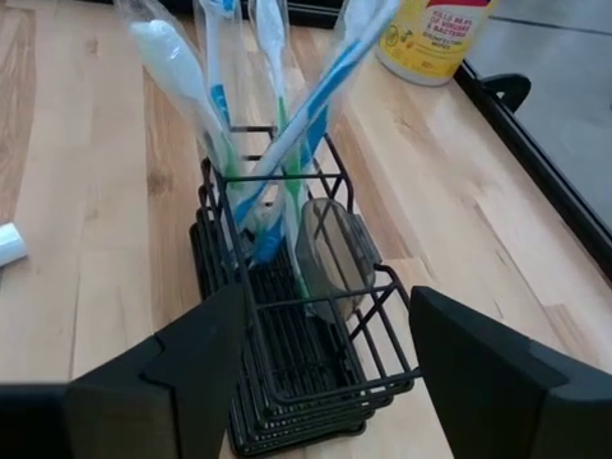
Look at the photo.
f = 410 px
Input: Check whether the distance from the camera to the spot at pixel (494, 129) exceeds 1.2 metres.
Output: nope
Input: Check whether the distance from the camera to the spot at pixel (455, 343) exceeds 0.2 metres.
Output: nope
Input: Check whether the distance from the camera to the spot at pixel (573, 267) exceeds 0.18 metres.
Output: yep
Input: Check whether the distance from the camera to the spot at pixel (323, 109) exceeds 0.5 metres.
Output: nope
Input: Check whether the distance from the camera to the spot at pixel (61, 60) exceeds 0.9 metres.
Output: nope
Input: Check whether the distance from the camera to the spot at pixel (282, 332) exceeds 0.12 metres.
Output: yep
